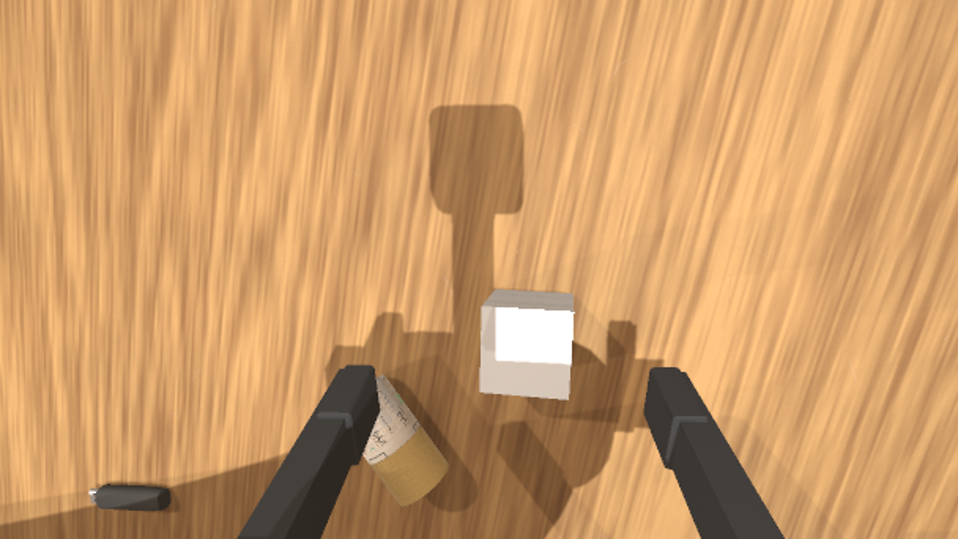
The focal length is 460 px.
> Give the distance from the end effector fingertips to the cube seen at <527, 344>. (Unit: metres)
Approximately 0.025 metres.
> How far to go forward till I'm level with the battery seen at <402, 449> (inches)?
Approximately 1.1 inches.
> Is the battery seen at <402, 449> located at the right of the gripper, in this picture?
No.
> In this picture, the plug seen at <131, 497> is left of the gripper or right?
Left.
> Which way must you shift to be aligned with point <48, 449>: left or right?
Left.
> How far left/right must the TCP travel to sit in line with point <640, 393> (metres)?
0.055 metres to the right.
